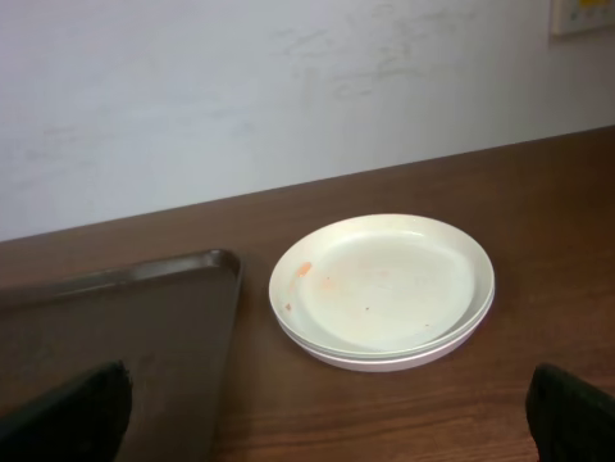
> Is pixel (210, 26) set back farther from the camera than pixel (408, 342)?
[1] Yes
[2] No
[1]
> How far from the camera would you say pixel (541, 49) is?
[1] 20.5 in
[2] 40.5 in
[1]
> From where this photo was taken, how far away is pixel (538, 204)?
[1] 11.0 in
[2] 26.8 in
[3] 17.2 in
[3]
